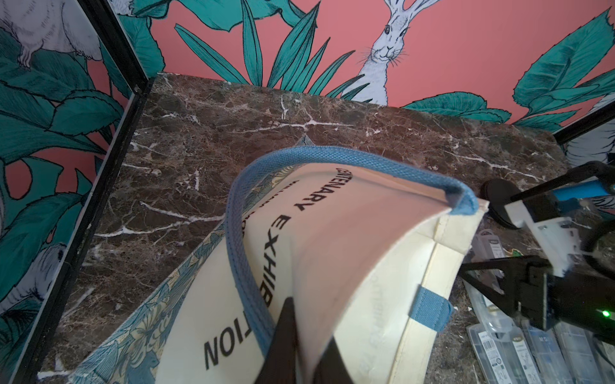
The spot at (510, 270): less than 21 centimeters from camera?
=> no
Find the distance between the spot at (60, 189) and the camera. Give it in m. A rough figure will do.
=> 0.34 meters
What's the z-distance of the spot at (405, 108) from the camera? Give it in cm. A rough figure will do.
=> 59 centimeters
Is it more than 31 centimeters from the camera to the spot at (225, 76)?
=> yes
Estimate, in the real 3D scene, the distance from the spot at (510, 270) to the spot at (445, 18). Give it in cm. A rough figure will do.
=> 43 centimeters
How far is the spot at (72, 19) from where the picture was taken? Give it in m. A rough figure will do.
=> 0.35 meters
